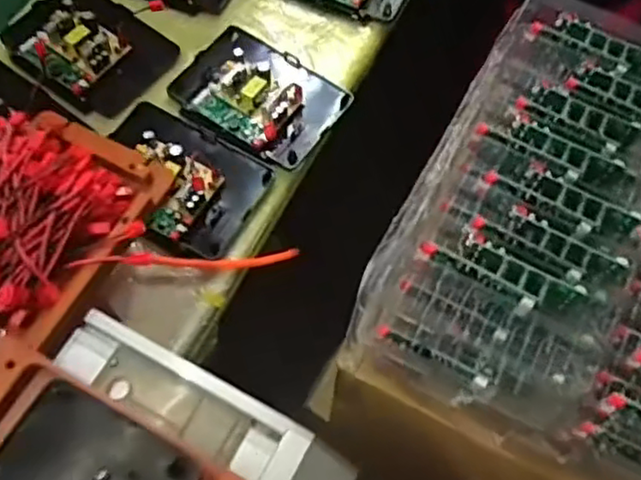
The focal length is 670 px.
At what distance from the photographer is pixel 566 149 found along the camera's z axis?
1.997 ft

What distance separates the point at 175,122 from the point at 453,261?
1.266ft

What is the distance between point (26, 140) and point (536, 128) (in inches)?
17.54

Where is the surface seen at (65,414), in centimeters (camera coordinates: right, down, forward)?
(-16.5, 11.3, 43.3)

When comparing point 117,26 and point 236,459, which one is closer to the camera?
point 236,459

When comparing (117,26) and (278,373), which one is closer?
(117,26)

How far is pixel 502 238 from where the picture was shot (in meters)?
0.570

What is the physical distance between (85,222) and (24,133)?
10.0cm

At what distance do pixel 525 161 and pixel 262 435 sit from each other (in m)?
0.337

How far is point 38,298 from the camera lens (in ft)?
1.686

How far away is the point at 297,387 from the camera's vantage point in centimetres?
102.0

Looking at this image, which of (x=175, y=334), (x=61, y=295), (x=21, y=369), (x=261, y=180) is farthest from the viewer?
(x=261, y=180)

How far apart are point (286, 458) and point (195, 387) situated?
86mm

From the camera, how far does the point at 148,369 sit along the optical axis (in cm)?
51.2

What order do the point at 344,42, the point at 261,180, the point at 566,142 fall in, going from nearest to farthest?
the point at 566,142 → the point at 261,180 → the point at 344,42

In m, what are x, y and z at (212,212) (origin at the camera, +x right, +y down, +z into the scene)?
(-0.116, -0.030, 0.723)

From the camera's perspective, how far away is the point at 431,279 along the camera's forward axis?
1.888ft

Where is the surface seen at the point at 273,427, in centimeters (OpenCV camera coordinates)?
(-3.5, 13.8, 49.6)

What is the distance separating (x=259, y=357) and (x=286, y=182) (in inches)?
14.21

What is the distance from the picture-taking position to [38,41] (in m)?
0.790

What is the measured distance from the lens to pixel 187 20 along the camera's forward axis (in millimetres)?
826

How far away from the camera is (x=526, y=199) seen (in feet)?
1.938

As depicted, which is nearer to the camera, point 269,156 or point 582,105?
point 582,105
